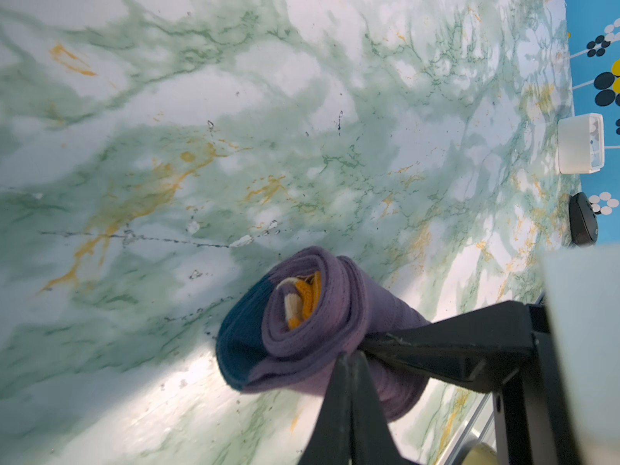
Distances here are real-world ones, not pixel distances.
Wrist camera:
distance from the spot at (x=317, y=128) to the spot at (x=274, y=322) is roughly 10.2 centimeters
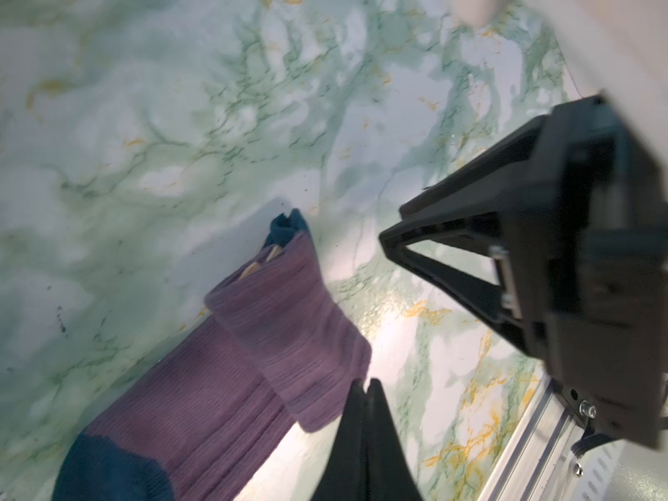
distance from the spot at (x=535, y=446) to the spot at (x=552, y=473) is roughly 2.8 centimeters
